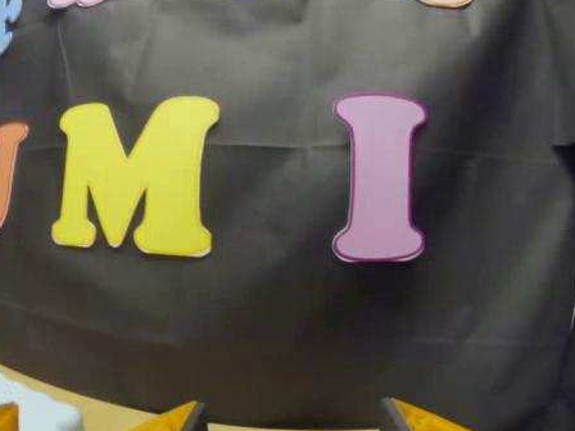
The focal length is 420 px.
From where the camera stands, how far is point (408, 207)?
728mm

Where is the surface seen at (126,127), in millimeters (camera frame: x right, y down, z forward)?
(-313, -202, 772)

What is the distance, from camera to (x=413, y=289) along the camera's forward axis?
740 mm

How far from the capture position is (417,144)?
2.422 ft

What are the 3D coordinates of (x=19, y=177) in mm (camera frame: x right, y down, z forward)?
(-591, -112, 800)

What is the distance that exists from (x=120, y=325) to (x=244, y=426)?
1.130 feet

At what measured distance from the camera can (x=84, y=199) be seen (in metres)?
0.761

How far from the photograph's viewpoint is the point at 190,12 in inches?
30.70

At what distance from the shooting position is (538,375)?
0.742 metres

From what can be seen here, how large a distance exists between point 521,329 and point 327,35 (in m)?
0.766

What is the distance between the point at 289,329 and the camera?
2.434ft

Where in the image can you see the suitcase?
(22,417)

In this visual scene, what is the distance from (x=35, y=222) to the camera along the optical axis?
0.792 m

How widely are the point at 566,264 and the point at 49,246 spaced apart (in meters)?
1.093

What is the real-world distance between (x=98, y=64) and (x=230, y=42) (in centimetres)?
28.3
